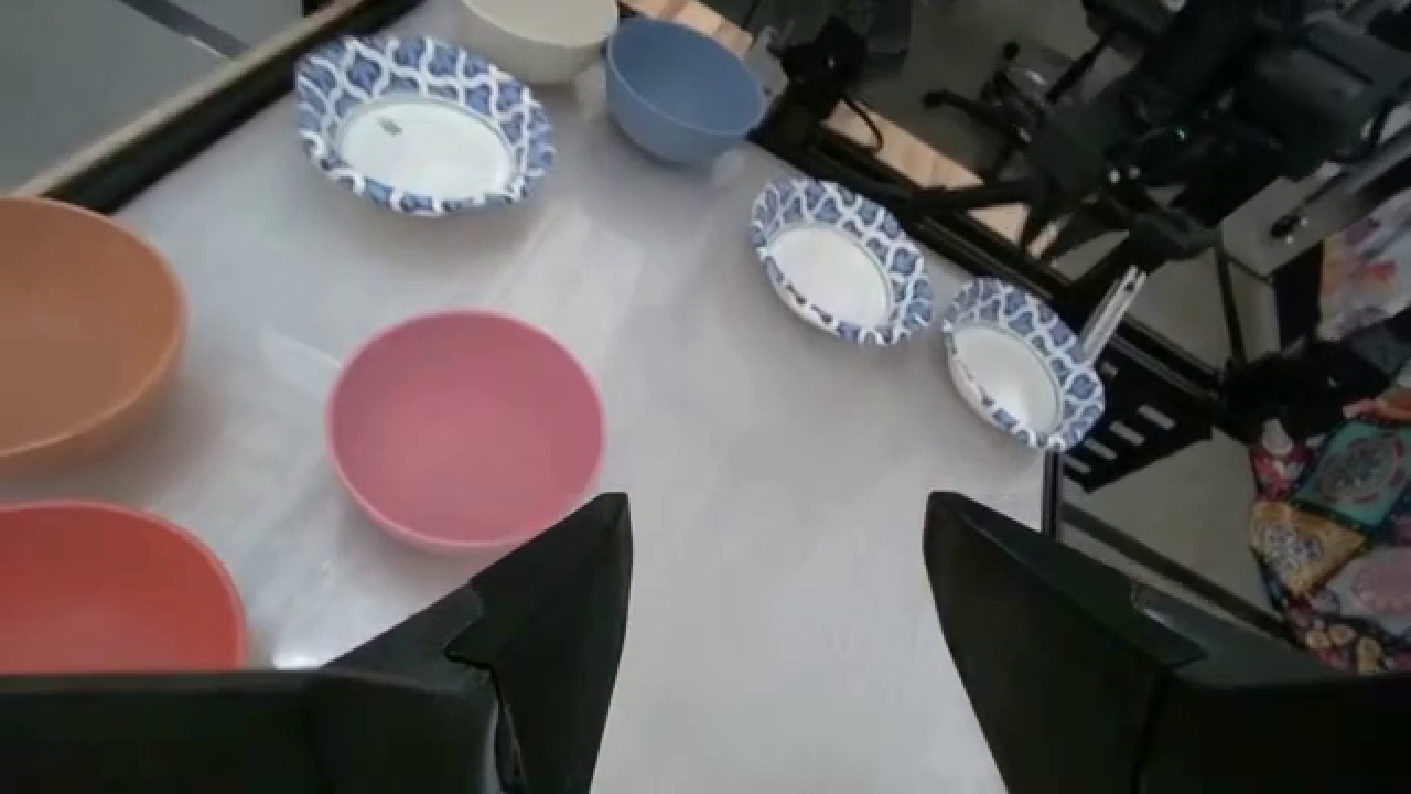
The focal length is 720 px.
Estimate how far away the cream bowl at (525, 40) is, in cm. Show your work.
Real span ≈ 12.4 cm
Edge pixels: (464, 41), (605, 41)
Span in pixels = 605 - 464 = 141 px
Distance from the camera = focal length * real span / span in pixels = 720 * 12.4 / 141 = 63.3 cm
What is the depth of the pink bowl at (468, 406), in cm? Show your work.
Real span ≈ 13.9 cm
Edge pixels: (454, 314), (480, 548)
Span in pixels = sqrt((480 - 454)^2 + (548 - 314)^2) = 235 px
Distance from the camera = focal length * real span / span in pixels = 720 * 13.9 / 235 = 42.6 cm
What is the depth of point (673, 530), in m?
0.496
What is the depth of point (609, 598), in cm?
9.0
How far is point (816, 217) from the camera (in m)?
0.739
